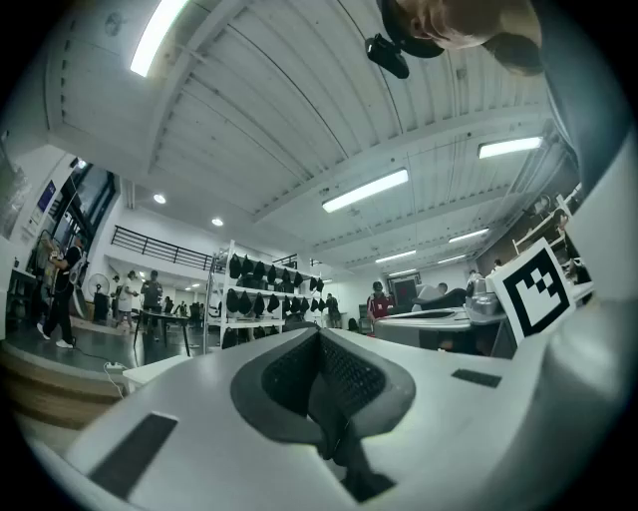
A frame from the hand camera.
Between the point at (241, 271) and the point at (304, 226), the one closer to the camera is the point at (241, 271).
The actual distance between the point at (304, 226) and the point at (241, 271) is close to 1.9 metres.
The range from the camera to the point at (370, 202) is 2.6 metres.
The direct distance between the point at (284, 138) and the point at (238, 176) works out to 0.9 metres.
Looking through the camera, the point at (284, 138) is about 1.4 metres away.
